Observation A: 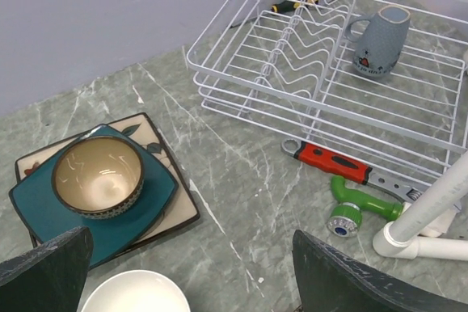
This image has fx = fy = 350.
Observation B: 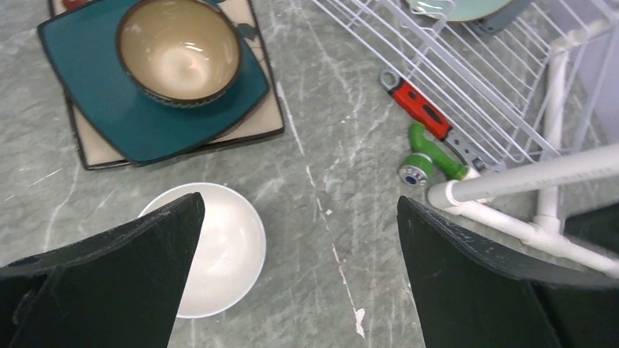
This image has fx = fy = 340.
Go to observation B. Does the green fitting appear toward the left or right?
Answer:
Right
